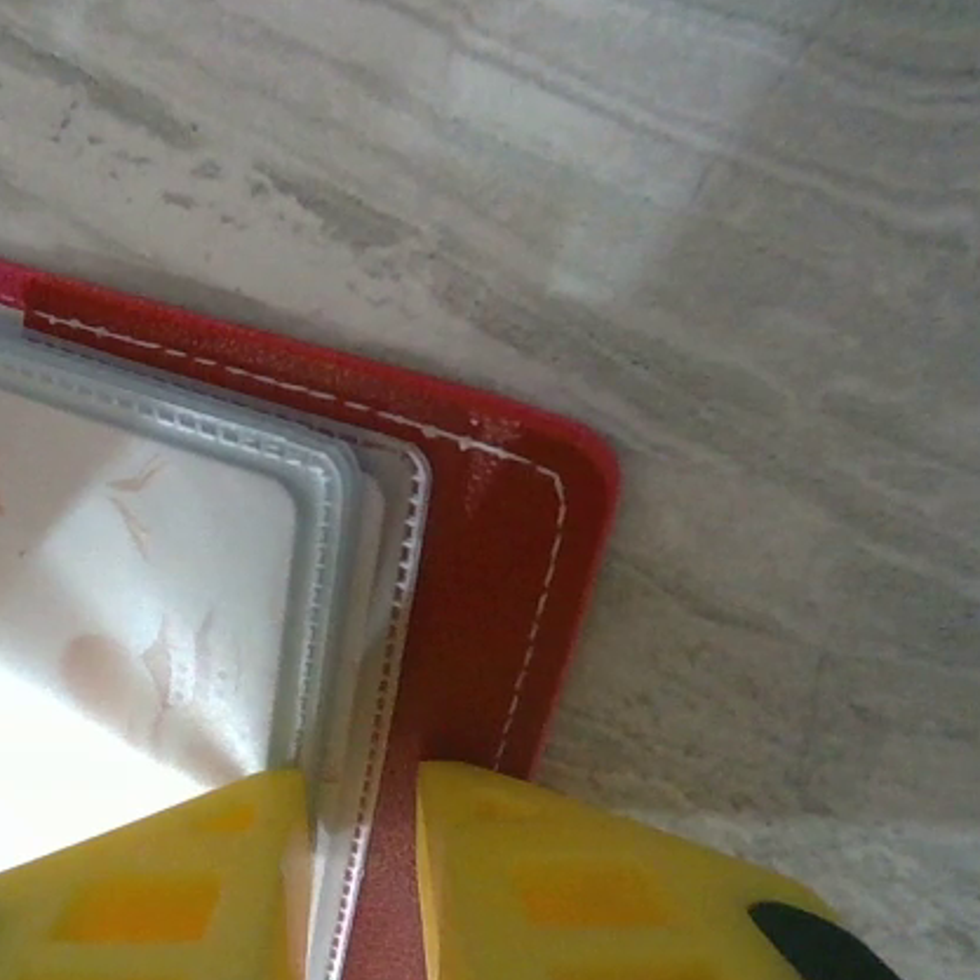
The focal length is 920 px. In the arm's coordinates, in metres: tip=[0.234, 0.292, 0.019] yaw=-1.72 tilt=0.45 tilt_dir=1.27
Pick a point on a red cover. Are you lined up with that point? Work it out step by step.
Red cover: pixel (522, 478)
Spot straight below the gripper: (366, 809)
Error right in the picture ≈ 0.014 m
Error up in the picture ≈ 0.037 m
Picture right, in the arm's axes = (cos(yaw), sin(yaw)) = (cos(-1.72), sin(-1.72)) = (-0.149, -0.989)
Picture up, in the arm's axes = (-sin(yaw), cos(yaw)) = (0.989, -0.149)
Move = error right * picture right + error up * picture up = 0.014 * (-0.149, -0.989) + 0.037 * (0.989, -0.149) = (0.035, -0.019) m
Goal = tip + move = (0.234, 0.292) + (0.035, -0.019) = (0.269, 0.273) m
Length of the move = sqrt(0.035^2 + (-0.019)^2) = 0.040 m
Lined up (within 0.02 m)? 0.040 >= 0.02, so no
